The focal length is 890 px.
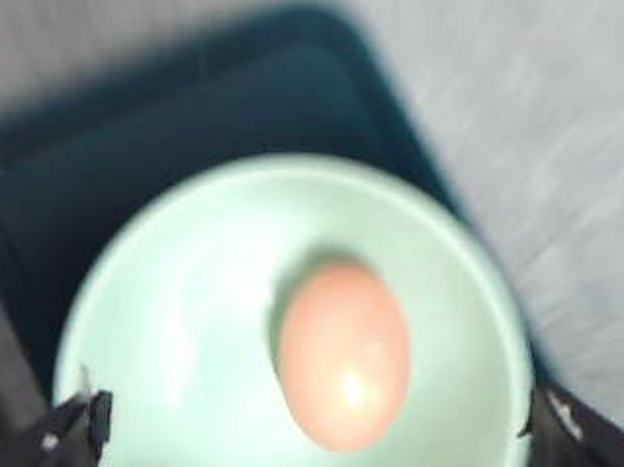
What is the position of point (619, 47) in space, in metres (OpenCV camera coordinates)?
(0.129, -0.078, 0.369)

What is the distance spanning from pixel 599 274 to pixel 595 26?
0.11 m

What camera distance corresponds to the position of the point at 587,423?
113mm

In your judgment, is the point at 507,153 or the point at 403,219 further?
the point at 507,153

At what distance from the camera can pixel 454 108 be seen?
0.35 m

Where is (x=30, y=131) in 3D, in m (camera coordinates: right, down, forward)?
(-0.103, -0.037, 0.325)

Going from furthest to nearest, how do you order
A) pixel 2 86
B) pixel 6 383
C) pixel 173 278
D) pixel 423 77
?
1. pixel 423 77
2. pixel 2 86
3. pixel 6 383
4. pixel 173 278

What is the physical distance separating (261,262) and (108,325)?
2.41 inches

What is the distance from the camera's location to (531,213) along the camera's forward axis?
1.144 feet

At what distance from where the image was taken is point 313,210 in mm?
294

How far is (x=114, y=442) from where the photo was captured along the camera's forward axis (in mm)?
272

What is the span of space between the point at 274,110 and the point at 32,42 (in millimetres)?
96

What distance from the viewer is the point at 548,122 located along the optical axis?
0.36m

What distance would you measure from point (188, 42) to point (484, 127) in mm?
122

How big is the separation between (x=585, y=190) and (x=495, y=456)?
5.18 inches

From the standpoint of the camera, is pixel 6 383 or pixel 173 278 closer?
pixel 173 278

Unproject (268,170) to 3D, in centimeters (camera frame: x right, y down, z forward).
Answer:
(-1.3, -2.0, 27.7)

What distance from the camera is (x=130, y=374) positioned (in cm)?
28.4

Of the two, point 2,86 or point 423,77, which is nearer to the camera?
point 2,86

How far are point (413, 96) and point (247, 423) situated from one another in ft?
0.47

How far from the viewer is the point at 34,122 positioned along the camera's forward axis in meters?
0.33

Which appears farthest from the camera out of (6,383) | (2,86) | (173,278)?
(2,86)

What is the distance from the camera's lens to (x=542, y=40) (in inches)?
14.41
